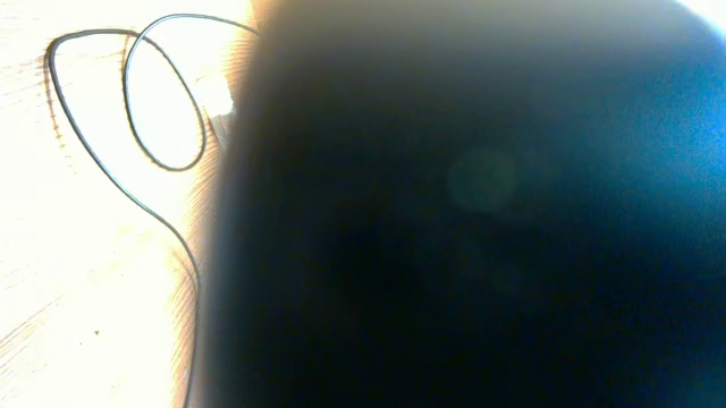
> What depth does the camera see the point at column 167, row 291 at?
442 mm or so.
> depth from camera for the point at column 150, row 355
I'd say 402 mm.
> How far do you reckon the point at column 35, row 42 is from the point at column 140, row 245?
I get 213 mm.
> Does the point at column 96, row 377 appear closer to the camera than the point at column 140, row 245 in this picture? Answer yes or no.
Yes.
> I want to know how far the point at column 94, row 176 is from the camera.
The depth is 366 mm.
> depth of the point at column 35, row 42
Maybe 327 mm.
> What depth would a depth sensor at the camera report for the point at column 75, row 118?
Somewhere near 354 mm.
